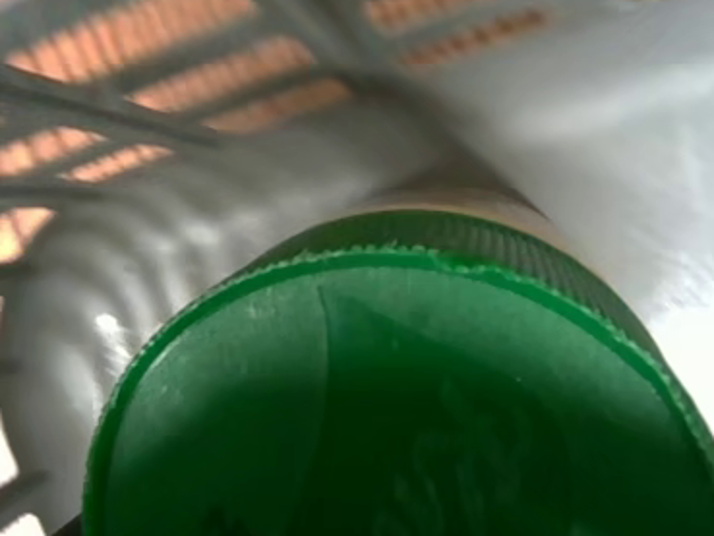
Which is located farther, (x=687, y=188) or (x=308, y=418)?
(x=687, y=188)

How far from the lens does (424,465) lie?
62 mm

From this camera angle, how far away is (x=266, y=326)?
64 mm

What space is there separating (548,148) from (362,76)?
1.98 inches

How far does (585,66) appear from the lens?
15.0 centimetres

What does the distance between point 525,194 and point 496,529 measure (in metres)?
0.110

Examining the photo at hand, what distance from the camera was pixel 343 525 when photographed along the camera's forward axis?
0.063 m

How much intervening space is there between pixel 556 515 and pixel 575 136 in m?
0.114

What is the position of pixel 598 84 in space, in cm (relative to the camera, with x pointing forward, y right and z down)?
(15.0, 5.8, -4.4)

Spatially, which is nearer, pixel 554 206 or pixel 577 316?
pixel 577 316

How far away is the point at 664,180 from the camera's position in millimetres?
149

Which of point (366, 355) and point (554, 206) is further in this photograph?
point (554, 206)

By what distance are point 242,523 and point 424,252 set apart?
3.4 cm

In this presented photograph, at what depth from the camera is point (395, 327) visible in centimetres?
6.3

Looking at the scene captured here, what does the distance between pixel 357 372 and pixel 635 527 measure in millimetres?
30

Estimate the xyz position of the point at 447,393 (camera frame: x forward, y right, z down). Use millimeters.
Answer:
(62, 9, 13)

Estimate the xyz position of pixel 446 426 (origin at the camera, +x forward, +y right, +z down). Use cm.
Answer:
(6.2, 0.9, 1.6)

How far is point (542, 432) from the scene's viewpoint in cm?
6.0

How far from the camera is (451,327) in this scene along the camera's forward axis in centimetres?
6.2

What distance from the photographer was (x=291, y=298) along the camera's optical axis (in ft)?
0.209
